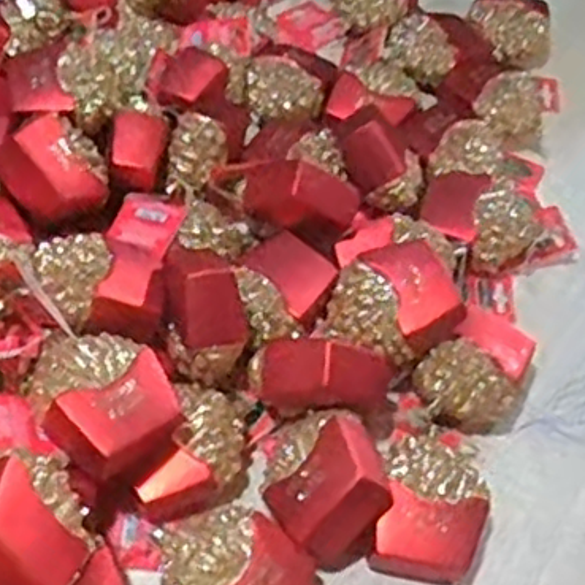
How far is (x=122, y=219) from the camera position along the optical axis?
646mm

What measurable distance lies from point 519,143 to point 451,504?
38.7cm

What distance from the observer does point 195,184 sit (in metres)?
0.68

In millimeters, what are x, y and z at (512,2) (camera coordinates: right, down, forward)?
(219, -289, 921)

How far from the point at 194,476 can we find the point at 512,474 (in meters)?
0.22

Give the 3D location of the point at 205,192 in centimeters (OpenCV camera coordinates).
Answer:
(-6.6, -7.5, 67.9)

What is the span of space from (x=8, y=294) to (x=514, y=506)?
356mm

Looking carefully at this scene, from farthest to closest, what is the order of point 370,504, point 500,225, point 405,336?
point 500,225 → point 405,336 → point 370,504

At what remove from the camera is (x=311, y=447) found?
0.53 m

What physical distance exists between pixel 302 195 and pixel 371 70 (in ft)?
0.73

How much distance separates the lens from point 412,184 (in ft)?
2.35

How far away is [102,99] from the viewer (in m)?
0.67

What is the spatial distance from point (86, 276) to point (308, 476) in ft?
0.60

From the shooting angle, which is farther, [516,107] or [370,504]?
[516,107]

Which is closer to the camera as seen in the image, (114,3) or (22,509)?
(22,509)

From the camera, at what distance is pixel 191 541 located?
1.678 feet

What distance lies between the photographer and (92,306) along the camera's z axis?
21.54 inches

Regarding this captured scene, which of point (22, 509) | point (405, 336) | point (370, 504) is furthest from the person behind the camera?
point (405, 336)

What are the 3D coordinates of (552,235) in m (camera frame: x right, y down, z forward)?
(0.209, -0.046, 0.740)

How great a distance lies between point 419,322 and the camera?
591 mm

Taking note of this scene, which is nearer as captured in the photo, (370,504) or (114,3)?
(370,504)

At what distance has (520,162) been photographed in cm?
80.9

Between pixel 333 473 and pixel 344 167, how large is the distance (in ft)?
0.96
